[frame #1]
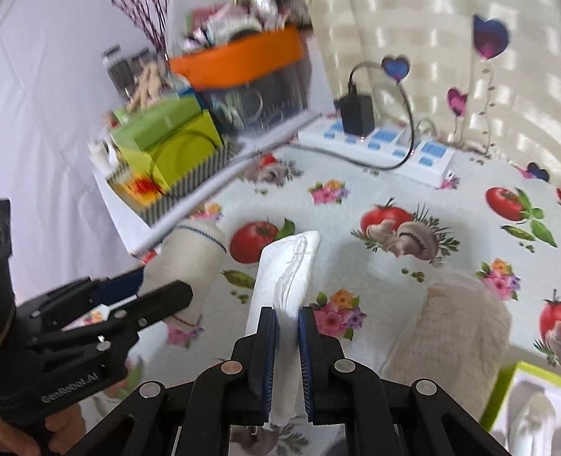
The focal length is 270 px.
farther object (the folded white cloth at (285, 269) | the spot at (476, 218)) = spot at (476, 218)
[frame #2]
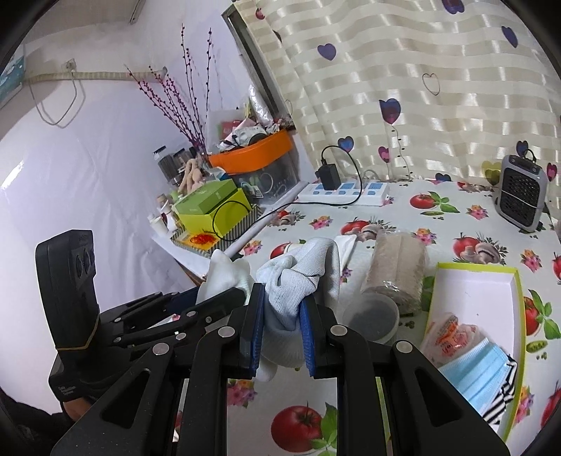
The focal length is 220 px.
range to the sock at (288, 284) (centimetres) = 10.7
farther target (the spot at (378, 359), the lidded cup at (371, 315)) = lidded cup at (371, 315)
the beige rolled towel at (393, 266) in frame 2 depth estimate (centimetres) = 25.0
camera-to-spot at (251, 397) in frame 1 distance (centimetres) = 6.6
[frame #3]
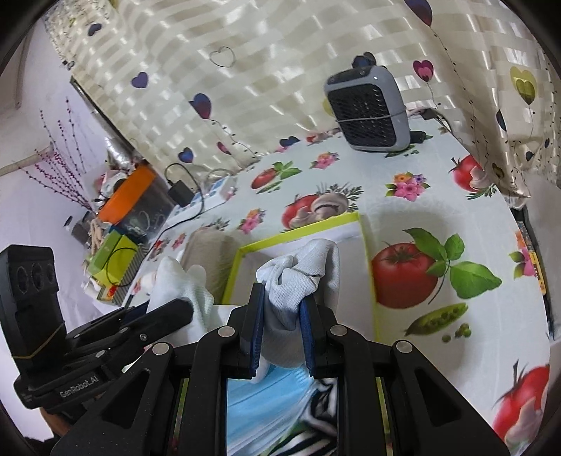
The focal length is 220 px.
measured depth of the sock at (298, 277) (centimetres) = 10.7
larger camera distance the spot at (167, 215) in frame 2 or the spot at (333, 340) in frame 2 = spot at (167, 215) in frame 2
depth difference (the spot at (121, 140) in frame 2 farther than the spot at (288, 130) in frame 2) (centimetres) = 14.9
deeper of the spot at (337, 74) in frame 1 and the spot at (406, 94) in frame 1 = spot at (337, 74) in frame 1
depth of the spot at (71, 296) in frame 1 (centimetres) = 14.0
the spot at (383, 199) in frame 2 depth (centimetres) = 47.8
